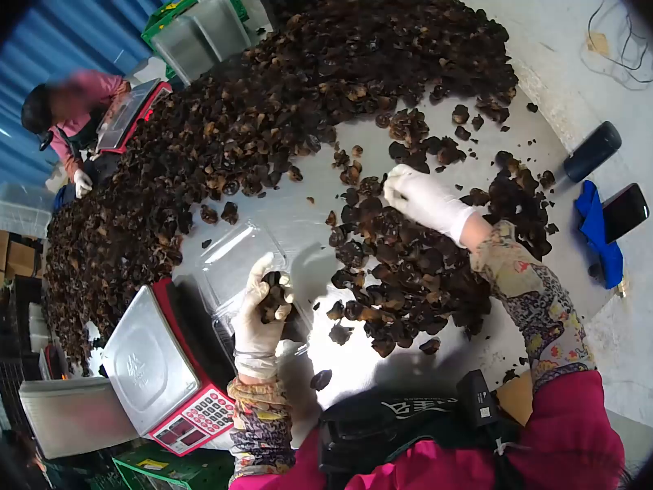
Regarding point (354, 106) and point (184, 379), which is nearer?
point (184, 379)

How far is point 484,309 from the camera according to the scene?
0.337 m

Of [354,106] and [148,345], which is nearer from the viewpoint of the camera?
[148,345]

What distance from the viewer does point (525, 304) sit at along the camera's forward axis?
0.222 metres

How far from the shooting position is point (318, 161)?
481 mm

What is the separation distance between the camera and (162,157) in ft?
1.687

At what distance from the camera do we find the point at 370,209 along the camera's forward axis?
1.389 ft

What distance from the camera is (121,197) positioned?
499 mm

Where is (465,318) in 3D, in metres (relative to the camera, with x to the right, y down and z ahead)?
(0.220, 0.115, 0.340)

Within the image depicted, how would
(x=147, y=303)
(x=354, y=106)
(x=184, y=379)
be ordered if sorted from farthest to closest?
(x=354, y=106) > (x=147, y=303) > (x=184, y=379)

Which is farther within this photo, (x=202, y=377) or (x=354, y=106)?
(x=354, y=106)

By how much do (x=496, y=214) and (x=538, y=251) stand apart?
0.370 feet

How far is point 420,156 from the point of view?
42.6 cm

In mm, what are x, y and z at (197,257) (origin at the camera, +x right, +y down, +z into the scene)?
(-275, 26, 483)

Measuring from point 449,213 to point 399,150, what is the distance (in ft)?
0.688

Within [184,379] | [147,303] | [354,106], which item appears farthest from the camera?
[354,106]

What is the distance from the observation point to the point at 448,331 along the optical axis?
0.361 meters

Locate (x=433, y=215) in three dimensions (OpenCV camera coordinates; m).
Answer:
(0.136, -0.038, 0.295)

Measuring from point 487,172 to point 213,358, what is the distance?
66.9 centimetres

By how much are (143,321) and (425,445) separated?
0.485 metres

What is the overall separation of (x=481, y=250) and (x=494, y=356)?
0.225 meters

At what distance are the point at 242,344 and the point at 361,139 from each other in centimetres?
42.8

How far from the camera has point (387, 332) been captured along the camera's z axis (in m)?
0.366
